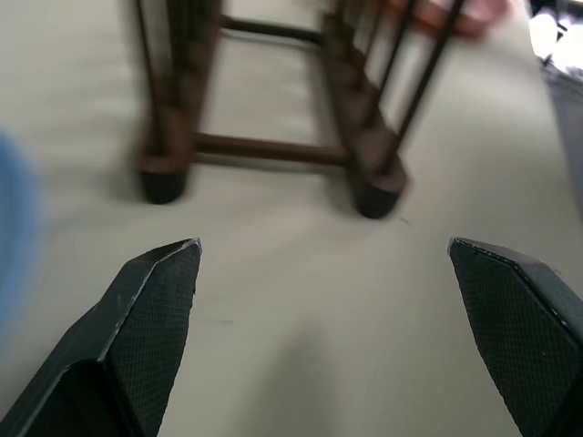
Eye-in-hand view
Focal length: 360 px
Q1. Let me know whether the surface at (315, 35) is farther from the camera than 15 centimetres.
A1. Yes

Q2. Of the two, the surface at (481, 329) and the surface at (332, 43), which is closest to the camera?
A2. surface at (481, 329)

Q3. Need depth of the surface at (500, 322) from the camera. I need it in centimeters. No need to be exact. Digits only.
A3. 8

